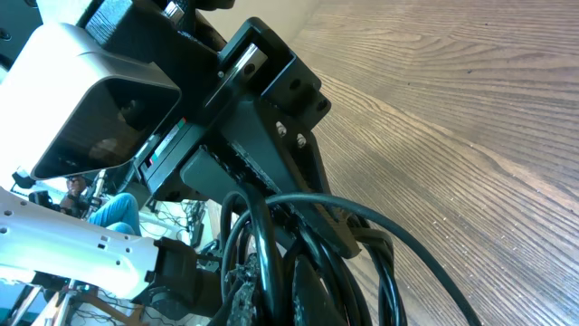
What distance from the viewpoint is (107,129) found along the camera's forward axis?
9.3cm

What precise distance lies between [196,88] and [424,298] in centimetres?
28.4

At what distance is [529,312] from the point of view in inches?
8.92

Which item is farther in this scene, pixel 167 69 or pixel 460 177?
pixel 460 177

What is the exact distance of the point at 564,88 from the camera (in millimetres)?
284

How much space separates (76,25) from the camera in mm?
81

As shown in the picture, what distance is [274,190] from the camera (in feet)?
0.42

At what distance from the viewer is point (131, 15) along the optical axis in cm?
8.3

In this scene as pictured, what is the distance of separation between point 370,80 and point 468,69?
0.532ft

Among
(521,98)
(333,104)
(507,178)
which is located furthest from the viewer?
(333,104)

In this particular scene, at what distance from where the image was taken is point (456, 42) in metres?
0.41

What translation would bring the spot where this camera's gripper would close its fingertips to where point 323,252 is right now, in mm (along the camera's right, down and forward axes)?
(15, 2, 25)

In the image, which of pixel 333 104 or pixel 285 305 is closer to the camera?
pixel 285 305

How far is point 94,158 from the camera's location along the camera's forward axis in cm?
9.8

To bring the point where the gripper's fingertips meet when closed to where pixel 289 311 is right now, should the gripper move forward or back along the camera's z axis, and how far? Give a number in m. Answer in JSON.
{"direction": "back", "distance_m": 0.025}

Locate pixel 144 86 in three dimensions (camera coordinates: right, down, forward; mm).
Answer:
(-45, -24, 91)

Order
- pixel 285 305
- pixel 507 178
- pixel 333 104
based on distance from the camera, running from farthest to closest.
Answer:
pixel 333 104 > pixel 507 178 > pixel 285 305

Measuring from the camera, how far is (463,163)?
0.32m

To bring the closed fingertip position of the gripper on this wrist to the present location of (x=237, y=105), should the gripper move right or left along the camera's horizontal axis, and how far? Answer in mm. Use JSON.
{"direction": "left", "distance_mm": 21}

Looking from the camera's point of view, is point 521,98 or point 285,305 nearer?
point 285,305

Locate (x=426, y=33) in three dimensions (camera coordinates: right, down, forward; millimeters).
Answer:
(222, -203, 464)

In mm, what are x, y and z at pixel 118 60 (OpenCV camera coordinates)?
(-50, -30, 86)

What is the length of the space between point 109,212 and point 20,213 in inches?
72.14

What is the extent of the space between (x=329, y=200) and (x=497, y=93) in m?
0.32

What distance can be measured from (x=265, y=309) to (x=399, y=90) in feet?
1.46

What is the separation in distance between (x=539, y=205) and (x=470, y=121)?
119 mm

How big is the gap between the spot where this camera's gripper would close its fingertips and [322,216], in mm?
33
